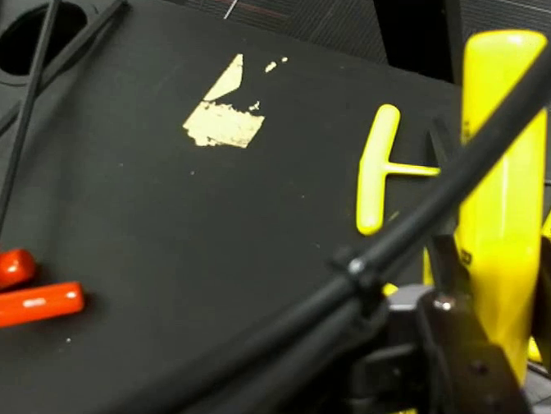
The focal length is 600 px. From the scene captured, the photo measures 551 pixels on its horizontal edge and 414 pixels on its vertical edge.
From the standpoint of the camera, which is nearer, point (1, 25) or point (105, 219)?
point (105, 219)

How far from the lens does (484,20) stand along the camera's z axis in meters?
1.32

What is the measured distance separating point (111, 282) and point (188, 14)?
0.672ft

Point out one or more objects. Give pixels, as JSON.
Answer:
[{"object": "black cable", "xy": [437, 204]}]

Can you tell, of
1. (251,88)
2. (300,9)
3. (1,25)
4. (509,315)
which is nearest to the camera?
(509,315)

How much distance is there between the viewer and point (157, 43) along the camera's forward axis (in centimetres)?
44.7

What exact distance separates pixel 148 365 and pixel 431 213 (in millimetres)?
251

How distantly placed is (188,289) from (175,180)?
0.07 meters

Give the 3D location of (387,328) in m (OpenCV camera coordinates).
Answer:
(0.022, 0.024, 0.118)

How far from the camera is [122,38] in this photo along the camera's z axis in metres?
0.46

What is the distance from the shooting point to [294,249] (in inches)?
13.04

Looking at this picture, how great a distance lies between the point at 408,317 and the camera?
0.415 feet

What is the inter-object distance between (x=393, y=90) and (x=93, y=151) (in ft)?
0.65

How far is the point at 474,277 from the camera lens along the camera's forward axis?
143mm

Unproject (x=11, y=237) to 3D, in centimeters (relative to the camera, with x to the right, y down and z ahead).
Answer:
(-15.8, 1.9, 39.9)

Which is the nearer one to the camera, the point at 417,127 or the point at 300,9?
the point at 417,127

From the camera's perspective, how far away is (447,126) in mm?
335

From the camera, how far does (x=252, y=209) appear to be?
1.156ft
